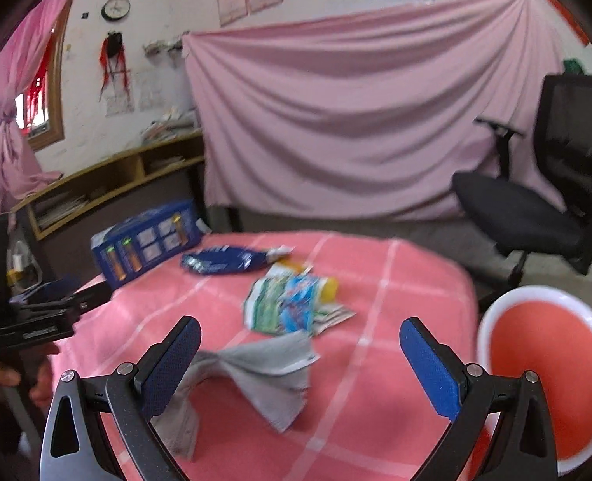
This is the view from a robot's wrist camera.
Estimate the distance between the camera and the point at (336,50). No need to be exact. Tell me briefly. Answer: It's about 30 inches away.
Estimate the camera's range to the point at (308,302). No need to be exact. Tell me briefly. Answer: Its depth is about 9 inches.
In terms of depth, which comes first from the camera: the point at (356,348) or the point at (192,413)? Tell me briefly. Answer: The point at (192,413) is closest.
Say the depth of the point at (163,181). No need to be exact. Tell me briefly. Answer: Around 49 inches.
how about the point at (173,151), is it farther than 20 inches from the camera
Write 1 for yes and 0 for no. Answer: 1
Depth reading at the point at (480,252)? No need to be exact. Tell me briefly. Answer: It's 36 inches away.
Give the 3D distance separating the point at (173,151) and the point at (163,181). No need to be exact. Tell me briefly. Answer: Approximately 12 inches.
